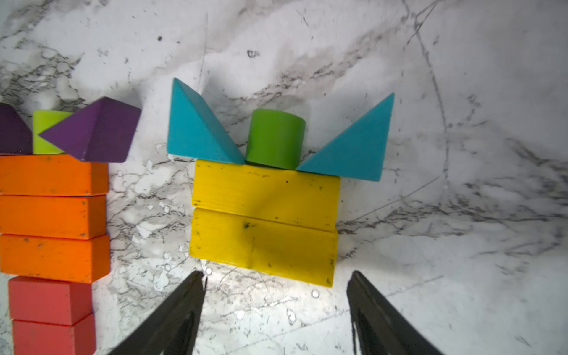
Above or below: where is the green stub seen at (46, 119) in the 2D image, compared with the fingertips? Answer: Above.
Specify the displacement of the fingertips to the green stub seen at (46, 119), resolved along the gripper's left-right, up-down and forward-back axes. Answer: Left 6.7in, up 2.2in and forward 3.2in.
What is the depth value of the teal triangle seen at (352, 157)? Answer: 3.8in.
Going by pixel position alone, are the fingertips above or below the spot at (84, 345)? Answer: Above.
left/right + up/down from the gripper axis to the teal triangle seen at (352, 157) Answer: Right 1.4in and up 2.0in.
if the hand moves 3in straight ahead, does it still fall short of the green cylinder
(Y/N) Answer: N.
